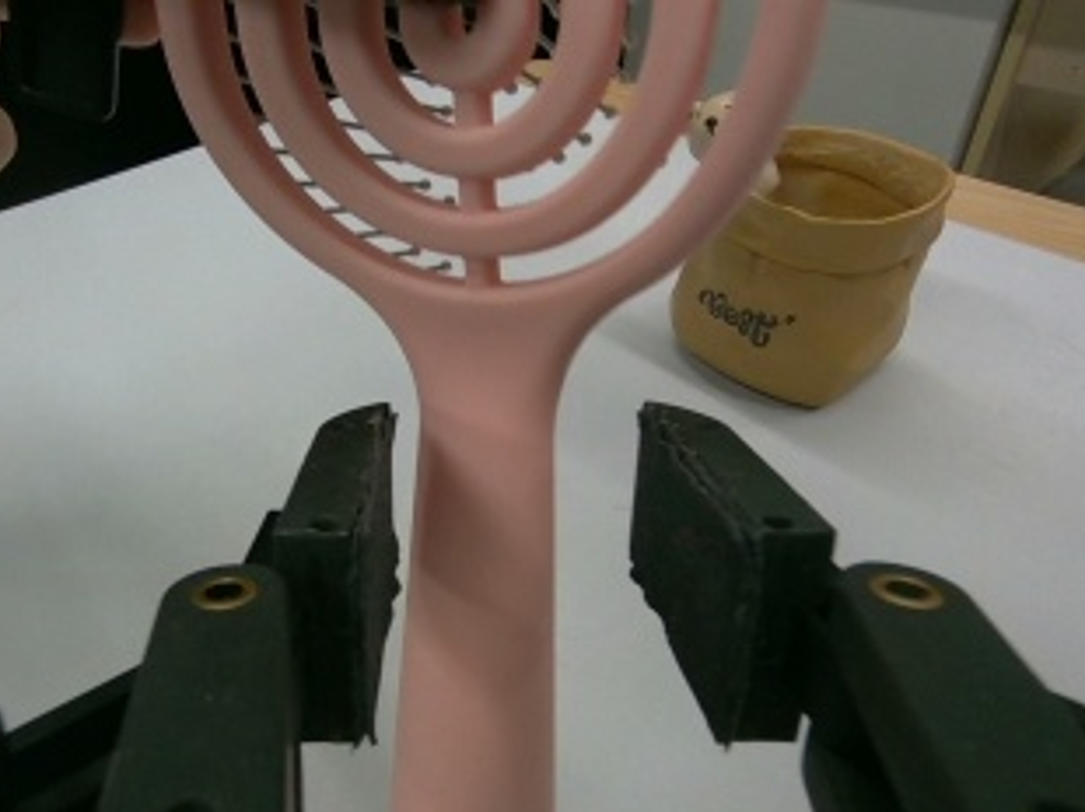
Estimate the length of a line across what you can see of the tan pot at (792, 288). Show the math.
Real size: about 9.8 cm
Edge pixels: (750, 386), (874, 139)
Size in pixels = sqrt((874 - 750)^2 + (386 - 139)^2) = 276 px
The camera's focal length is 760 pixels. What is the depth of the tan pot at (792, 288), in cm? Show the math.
Depth = focal length * real size / size in pixels = 760 * 9.8 / 276 = 27.0 cm
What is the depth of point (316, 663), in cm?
7.4
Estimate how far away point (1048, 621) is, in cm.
20.8
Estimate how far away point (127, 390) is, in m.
0.336
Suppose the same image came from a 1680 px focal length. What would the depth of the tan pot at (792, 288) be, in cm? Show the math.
Depth = focal length * real size / size in pixels = 1680 * 9.8 / 276 = 59.7 cm
